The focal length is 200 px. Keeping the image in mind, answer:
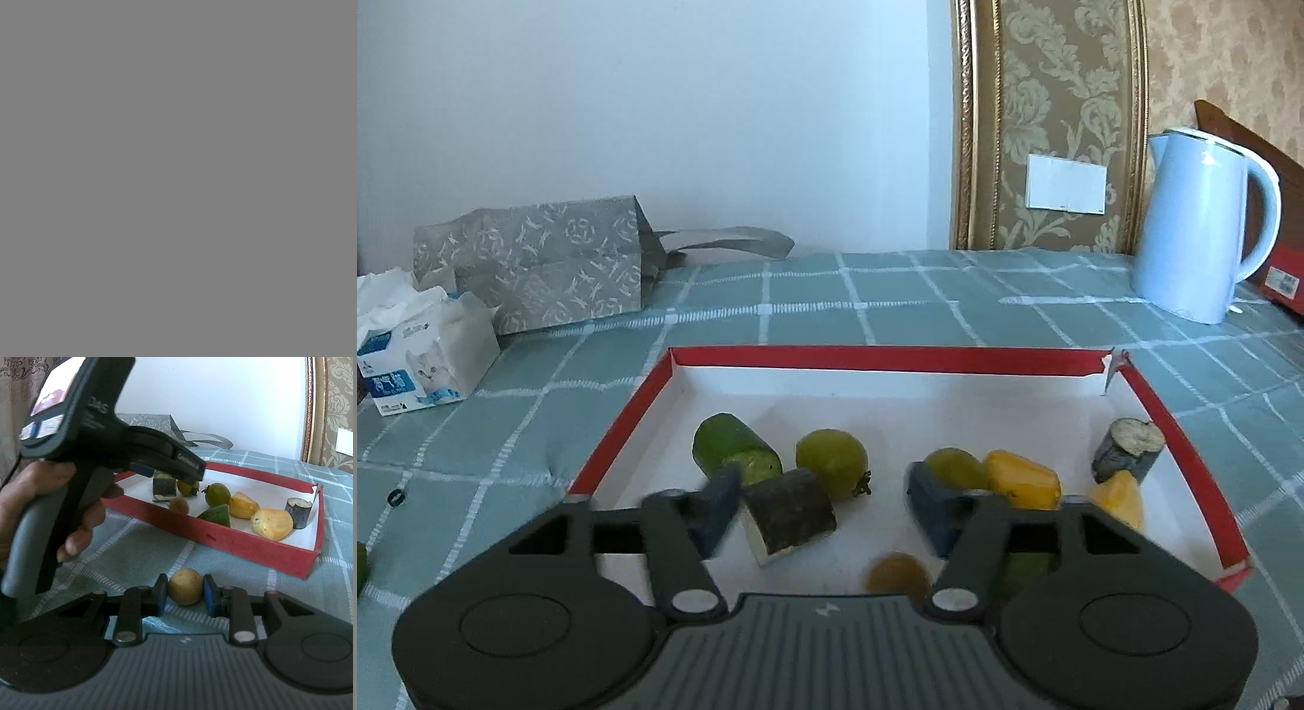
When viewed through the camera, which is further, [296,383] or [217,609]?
[296,383]

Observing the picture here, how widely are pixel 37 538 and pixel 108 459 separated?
70mm

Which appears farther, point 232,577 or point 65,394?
point 232,577

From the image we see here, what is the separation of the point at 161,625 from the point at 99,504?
105mm

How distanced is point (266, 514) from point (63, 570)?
228 mm

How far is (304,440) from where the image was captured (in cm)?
52.9

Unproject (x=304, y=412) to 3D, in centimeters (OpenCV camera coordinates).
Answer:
(41.9, -39.9, 47.8)

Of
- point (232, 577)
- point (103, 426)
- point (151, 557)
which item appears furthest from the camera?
point (151, 557)

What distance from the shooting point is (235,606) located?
3.03 inches

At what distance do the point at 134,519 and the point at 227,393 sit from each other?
0.68 meters

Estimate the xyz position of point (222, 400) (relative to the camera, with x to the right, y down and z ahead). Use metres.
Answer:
(0.175, -0.516, 0.650)

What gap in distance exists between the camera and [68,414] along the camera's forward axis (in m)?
0.08

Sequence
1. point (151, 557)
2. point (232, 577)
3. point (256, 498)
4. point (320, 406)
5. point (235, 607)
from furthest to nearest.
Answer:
1. point (320, 406)
2. point (256, 498)
3. point (151, 557)
4. point (232, 577)
5. point (235, 607)

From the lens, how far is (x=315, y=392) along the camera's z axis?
0.42 meters

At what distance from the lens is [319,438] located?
0.50 metres

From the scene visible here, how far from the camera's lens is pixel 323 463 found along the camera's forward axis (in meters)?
0.55

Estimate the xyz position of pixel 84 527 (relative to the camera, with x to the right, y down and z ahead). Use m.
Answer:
(-0.068, -0.004, 0.139)

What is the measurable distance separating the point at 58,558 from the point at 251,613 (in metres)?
0.12

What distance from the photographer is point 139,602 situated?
0.08m

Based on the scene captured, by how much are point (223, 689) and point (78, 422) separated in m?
0.12

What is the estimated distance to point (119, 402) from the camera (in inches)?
31.79

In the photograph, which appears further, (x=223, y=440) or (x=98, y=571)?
(x=223, y=440)

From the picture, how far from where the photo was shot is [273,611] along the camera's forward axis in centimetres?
7.1
